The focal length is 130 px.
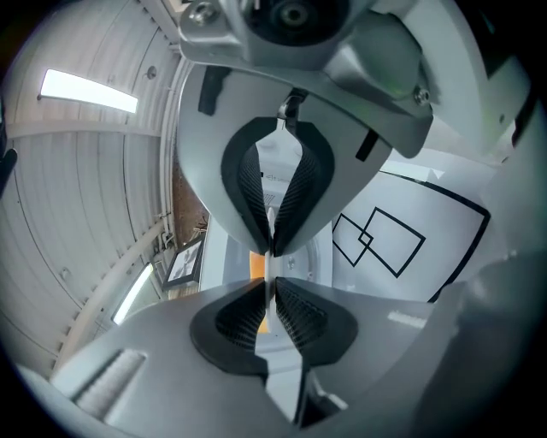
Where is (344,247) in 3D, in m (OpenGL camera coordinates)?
(0.150, -0.061, -0.242)

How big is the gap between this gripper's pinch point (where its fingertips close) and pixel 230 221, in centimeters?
6.7

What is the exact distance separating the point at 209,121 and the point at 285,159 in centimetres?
19.9

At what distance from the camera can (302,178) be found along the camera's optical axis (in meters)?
0.094

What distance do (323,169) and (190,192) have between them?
2.984 metres

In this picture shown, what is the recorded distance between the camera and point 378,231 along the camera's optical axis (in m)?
0.177

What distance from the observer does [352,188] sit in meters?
0.076

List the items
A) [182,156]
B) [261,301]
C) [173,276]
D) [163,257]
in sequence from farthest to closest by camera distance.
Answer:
[163,257] > [173,276] > [261,301] > [182,156]

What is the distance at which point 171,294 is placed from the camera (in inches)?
8.80

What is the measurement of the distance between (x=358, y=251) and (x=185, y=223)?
10.715ft

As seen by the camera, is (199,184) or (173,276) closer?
(199,184)

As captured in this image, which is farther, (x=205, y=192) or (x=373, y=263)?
(x=373, y=263)

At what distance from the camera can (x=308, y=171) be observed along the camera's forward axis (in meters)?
0.085

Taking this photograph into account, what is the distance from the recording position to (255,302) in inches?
2.72

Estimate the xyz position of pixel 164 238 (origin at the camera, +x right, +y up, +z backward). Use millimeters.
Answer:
(-2339, -441, -2319)

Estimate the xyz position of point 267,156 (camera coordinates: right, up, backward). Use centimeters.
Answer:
(-0.9, 11.0, -21.9)

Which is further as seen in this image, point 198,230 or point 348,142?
point 198,230

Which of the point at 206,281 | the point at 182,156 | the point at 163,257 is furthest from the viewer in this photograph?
the point at 163,257

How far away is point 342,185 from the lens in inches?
2.93

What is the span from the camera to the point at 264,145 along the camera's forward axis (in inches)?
8.51

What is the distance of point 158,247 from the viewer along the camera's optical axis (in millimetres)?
2320

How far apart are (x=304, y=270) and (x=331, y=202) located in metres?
0.232

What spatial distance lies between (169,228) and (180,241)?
53.0cm

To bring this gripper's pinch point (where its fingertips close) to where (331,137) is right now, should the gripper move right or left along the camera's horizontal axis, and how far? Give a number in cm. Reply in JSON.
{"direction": "right", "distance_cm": 2.3}

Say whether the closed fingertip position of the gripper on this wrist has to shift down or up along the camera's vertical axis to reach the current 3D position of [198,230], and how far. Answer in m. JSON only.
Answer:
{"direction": "down", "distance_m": 0.237}

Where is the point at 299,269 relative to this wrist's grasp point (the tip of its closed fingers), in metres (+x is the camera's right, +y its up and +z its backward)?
(0.056, -0.068, -0.175)

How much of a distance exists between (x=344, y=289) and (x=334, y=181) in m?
0.244
